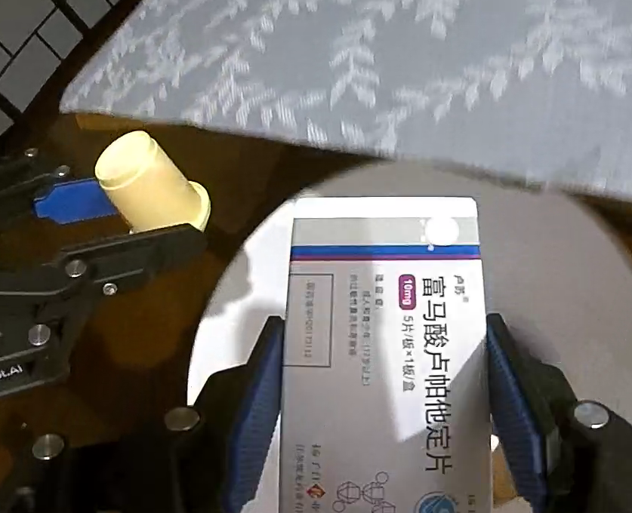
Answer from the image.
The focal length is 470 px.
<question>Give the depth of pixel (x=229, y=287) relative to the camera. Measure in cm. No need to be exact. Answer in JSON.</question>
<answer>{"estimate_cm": 31}</answer>
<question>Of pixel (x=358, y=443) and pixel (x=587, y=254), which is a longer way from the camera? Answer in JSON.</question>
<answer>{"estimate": "pixel (x=587, y=254)"}</answer>
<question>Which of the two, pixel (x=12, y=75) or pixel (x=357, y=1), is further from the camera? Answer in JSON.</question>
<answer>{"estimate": "pixel (x=12, y=75)"}</answer>
